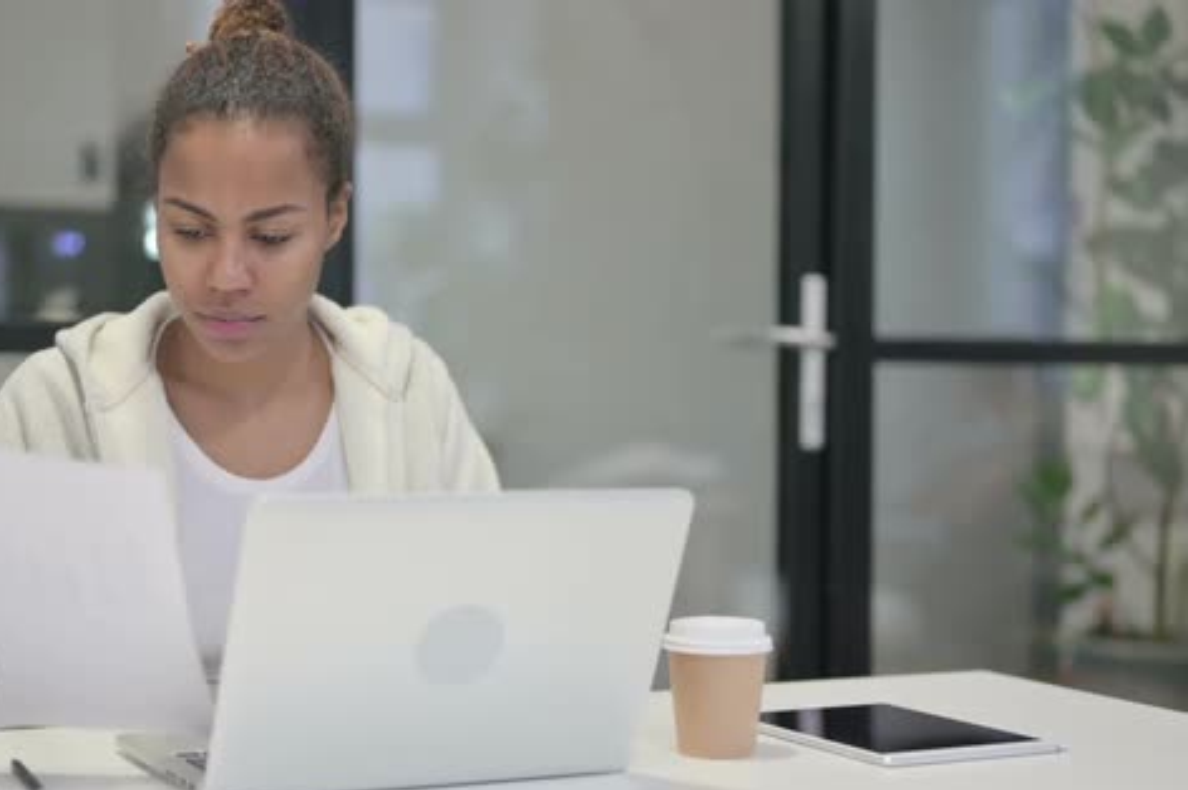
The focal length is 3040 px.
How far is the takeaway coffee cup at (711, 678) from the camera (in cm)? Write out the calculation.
Endpoints: (717, 615), (717, 759)
Actual size: about 11.1 cm
Apparent size = 759 - 615 = 144 px
Depth = focal length * actual size / apparent size = 3040 * 11.1 / 144 = 234.3 cm
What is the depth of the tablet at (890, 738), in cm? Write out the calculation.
Endpoints: (761, 714), (1059, 750)
Actual size: about 23.6 cm
Apparent size = sqrt((1059 - 761)^2 + (750 - 714)^2) = 300 px
Depth = focal length * actual size / apparent size = 3040 * 23.6 / 300 = 239.1 cm
